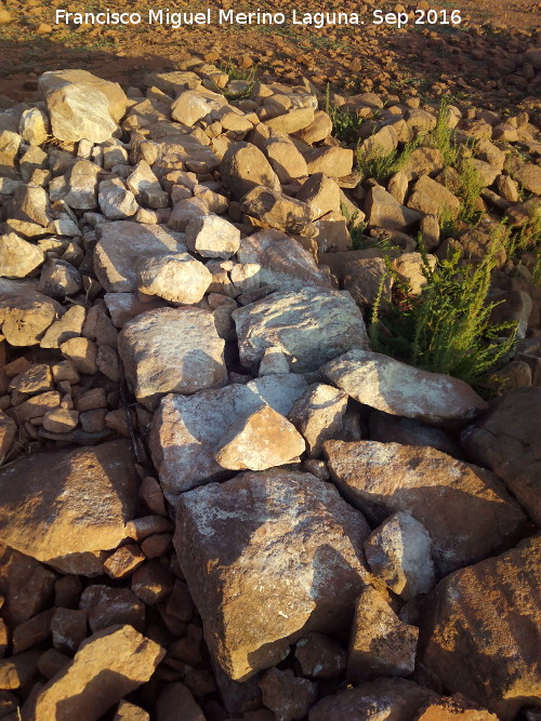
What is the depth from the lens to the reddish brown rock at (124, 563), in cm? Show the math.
Edges: (107, 575), (139, 547)
True span across the line of sight ~ 16.2 cm
Span in pixels = sqrt((139 - 107)**2 + (575 - 547)**2) = 43 px
Focal length ~ 620 px
Distance = focal length * true span / span in pixels = 620 * 16.2 / 43 = 233.6 cm
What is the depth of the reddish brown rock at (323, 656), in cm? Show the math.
Edges: (294, 655), (346, 655)
True span across the line of sight ~ 17.1 cm
Span in pixels = 346 - 294 = 52 px
Distance = focal length * true span / span in pixels = 620 * 17.1 / 52 = 203.9 cm
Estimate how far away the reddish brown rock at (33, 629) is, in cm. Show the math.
Edges: (53, 609), (13, 653)
True span across the line of sight ~ 21.6 cm
Span in pixels = sqrt((53 - 13)**2 + (653 - 609)**2) = 59 px
Distance = focal length * true span / span in pixels = 620 * 21.6 / 59 = 227.0 cm
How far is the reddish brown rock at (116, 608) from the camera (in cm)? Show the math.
Edges: (79, 606), (145, 606)
True span across the line of sight ~ 23.9 cm
Span in pixels = 145 - 79 = 66 px
Distance = focal length * true span / span in pixels = 620 * 23.9 / 66 = 224.5 cm
